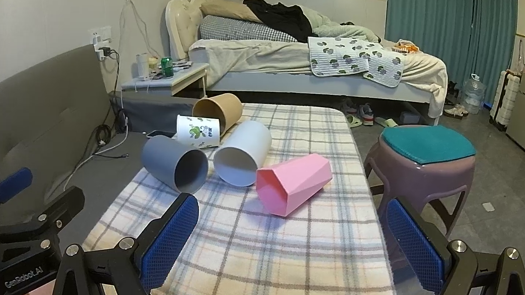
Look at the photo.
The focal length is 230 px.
> If a finger tracing straight across the picture must touch the grey cup at column 165, row 158 before the pink hexagonal cup at column 286, row 184, does it start from the left or right?
a: right b: left
b
> To put a marker next to the pink hexagonal cup at column 286, row 184 on the side nearest the grey cup at column 165, row 158, should it go on the right or left of the pink hexagonal cup at column 286, row 184 in the photo?
a: left b: right
a
